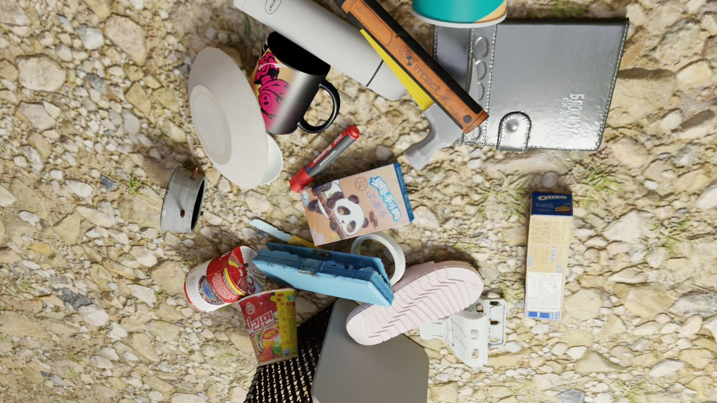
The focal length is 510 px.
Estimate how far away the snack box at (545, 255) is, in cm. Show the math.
Edge pixels: (553, 193), (540, 318)
Physical span ~ 18.2 cm
Apparent span = sqrt((553 - 540)**2 + (318 - 193)**2) = 126 px
Distance = focal length * physical span / apparent span = 510 * 18.2 / 126 = 73.7 cm
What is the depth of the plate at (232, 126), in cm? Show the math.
Edge pixels: (202, 49), (252, 188)
Physical span ~ 19.2 cm
Apparent span = sqrt((252 - 202)**2 + (188 - 49)**2) = 148 px
Distance = focal length * physical span / apparent span = 510 * 19.2 / 148 = 66.2 cm
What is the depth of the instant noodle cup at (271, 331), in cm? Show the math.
Edge pixels: (263, 291), (279, 361)
Physical span ~ 12.1 cm
Apparent span = sqrt((279 - 263)**2 + (361 - 291)**2) = 72 px
Distance = focal length * physical span / apparent span = 510 * 12.1 / 72 = 85.7 cm
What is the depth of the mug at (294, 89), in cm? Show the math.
Edge pixels: (276, 31), (276, 134)
Physical span ~ 12.9 cm
Apparent span = 134 - 31 = 103 px
Distance = focal length * physical span / apparent span = 510 * 12.9 / 103 = 63.9 cm
